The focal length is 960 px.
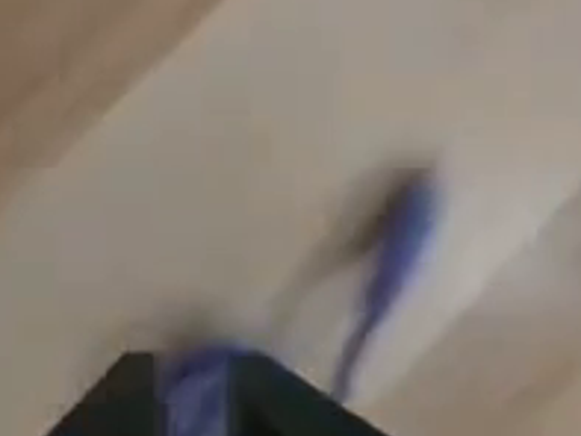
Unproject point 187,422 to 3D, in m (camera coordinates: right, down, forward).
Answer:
(-0.019, 0.038, 0.175)

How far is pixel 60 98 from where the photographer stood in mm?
142

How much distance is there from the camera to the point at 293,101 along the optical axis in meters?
0.169

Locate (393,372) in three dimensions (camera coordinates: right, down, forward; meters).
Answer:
(0.020, 0.032, 0.206)

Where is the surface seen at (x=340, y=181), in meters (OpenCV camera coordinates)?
(0.008, -0.007, 0.181)

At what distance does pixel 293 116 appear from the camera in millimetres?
170

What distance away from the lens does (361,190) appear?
18.5 cm

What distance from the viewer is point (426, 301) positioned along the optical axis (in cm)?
20.6

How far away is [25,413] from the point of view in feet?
0.506

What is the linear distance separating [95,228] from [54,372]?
0.026 m

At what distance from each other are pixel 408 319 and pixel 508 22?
0.203ft

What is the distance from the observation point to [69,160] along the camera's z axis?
14.5cm

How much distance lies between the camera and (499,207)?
0.210 m

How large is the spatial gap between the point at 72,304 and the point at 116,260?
1.0cm

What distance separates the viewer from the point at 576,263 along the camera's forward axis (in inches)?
9.15
